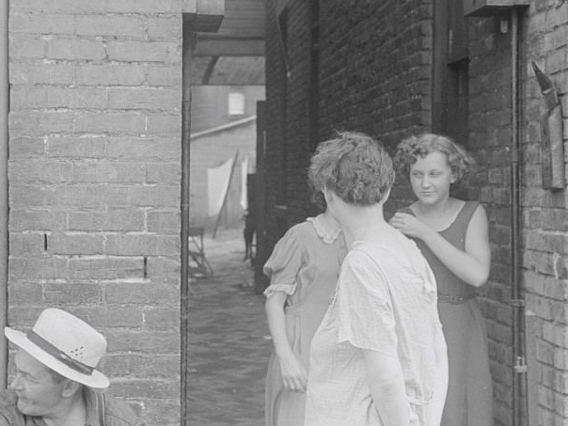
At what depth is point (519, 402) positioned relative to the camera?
4.40 m

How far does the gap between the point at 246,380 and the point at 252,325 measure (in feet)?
10.5

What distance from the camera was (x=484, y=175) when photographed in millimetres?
4930

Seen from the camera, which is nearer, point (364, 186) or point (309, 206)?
point (364, 186)

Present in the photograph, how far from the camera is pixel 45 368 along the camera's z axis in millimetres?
2882

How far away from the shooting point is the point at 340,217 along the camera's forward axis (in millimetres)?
3076

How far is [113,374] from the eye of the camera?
396 cm

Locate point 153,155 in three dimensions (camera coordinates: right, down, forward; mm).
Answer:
(-519, -229, 3952)

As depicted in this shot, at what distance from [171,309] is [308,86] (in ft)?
24.9

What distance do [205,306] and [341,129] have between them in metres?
5.67

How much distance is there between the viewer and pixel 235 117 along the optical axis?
4276cm

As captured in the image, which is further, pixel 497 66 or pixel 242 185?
pixel 242 185

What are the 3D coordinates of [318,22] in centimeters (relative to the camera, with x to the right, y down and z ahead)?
(38, -214, 1108)

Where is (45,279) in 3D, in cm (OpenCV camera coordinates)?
(-95, 26, 394)

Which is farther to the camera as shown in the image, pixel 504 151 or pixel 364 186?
pixel 504 151

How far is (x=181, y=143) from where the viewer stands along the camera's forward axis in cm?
416

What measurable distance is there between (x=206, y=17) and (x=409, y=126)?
2.48 m

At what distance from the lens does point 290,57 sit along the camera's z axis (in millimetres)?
12931

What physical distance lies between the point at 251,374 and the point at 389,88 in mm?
3089

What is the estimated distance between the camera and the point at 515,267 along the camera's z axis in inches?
176

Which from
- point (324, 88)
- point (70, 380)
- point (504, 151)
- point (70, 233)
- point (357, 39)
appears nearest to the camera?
point (70, 380)

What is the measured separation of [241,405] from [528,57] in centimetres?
403

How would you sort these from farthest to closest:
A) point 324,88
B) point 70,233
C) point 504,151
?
point 324,88, point 504,151, point 70,233
